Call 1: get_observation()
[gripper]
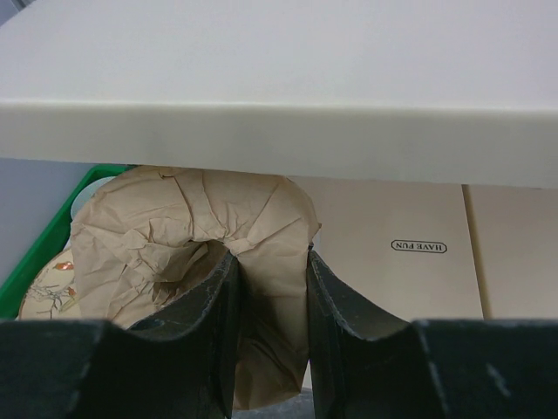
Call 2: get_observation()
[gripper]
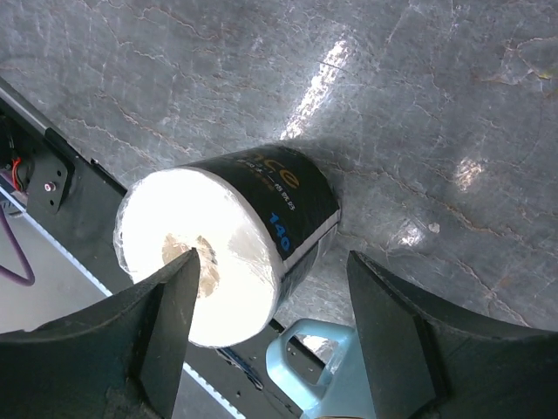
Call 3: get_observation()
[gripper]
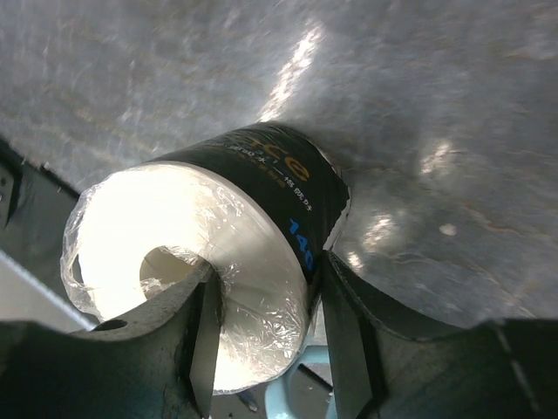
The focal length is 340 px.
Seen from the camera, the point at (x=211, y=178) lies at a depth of 11.3 cm.
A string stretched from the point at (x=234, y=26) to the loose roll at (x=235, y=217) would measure 13.7 cm.
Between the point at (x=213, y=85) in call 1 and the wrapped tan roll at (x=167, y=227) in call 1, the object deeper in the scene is the wrapped tan roll at (x=167, y=227) in call 1.
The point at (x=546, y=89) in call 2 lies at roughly 18.1 cm from the camera.
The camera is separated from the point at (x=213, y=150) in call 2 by 27.6 cm.
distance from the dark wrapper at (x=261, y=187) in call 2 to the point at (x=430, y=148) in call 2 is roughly 11.3 cm
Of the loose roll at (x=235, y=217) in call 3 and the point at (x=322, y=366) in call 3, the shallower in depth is the loose roll at (x=235, y=217) in call 3.
